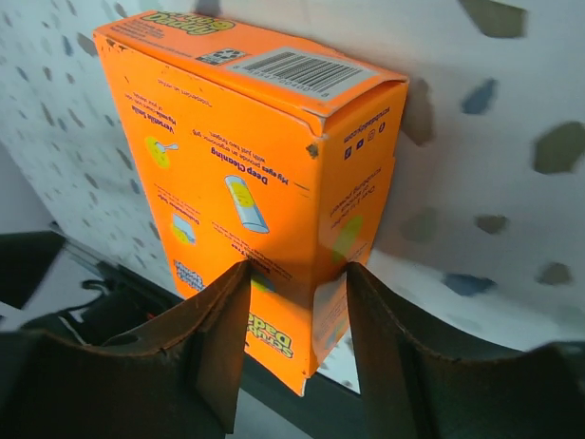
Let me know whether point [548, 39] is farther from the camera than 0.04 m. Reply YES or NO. YES
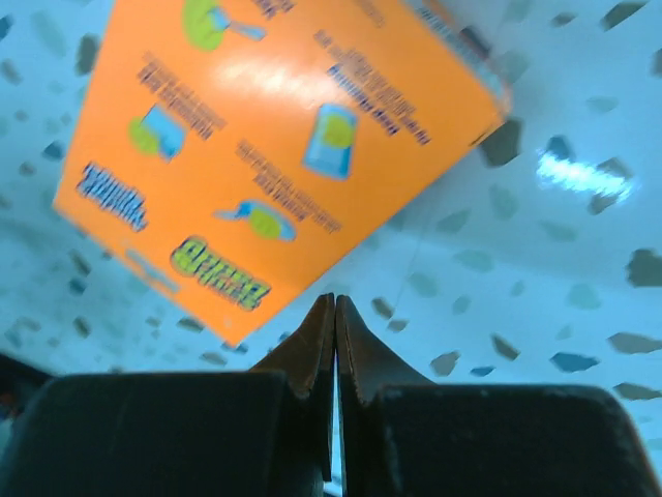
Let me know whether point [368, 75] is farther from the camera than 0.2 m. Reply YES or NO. NO
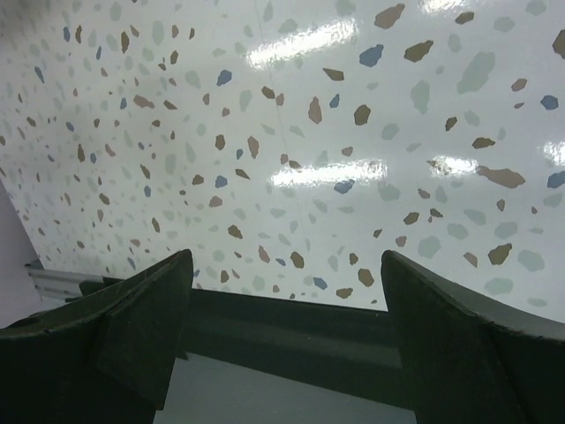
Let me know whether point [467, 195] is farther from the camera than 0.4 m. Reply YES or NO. NO
